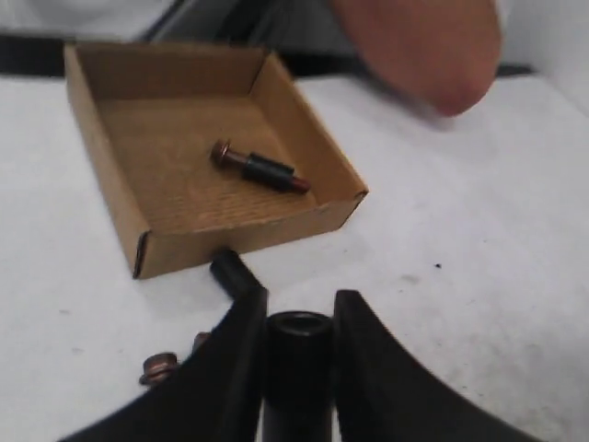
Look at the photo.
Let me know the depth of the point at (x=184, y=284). 0.262 m
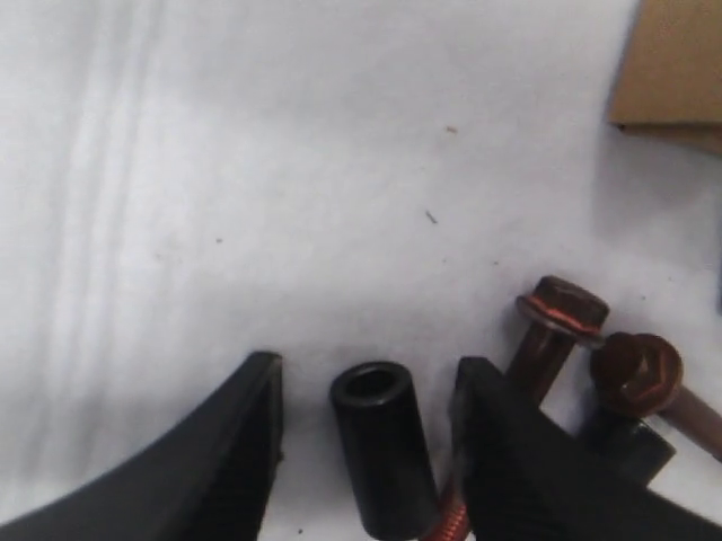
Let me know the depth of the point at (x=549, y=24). 0.116 m
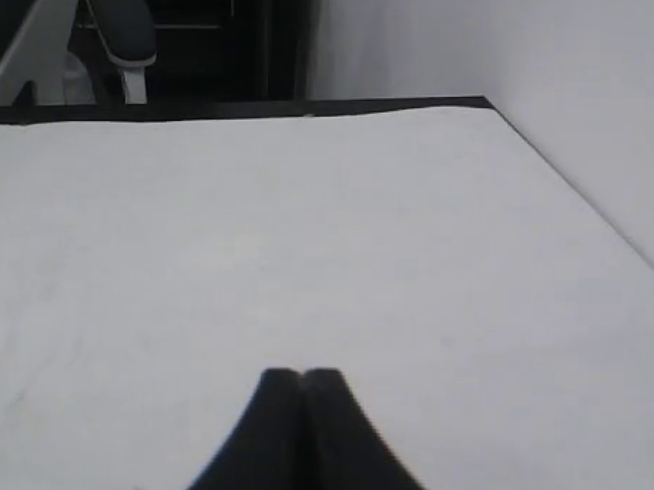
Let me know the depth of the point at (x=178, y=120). 0.553 m
